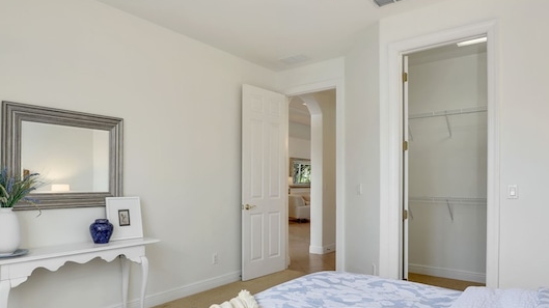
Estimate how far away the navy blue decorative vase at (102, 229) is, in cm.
299.2
